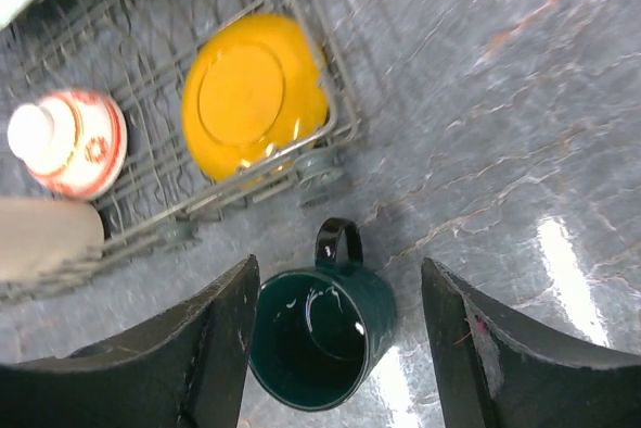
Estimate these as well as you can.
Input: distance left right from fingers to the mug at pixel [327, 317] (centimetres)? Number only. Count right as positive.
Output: -1.2
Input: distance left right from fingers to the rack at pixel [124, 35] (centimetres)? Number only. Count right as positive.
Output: -22.7
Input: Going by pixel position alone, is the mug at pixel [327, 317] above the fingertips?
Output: no
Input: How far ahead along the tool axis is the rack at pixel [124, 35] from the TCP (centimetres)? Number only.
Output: 34.5
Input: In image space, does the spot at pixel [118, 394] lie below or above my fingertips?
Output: below
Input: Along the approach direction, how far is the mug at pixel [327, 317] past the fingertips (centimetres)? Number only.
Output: 7.5
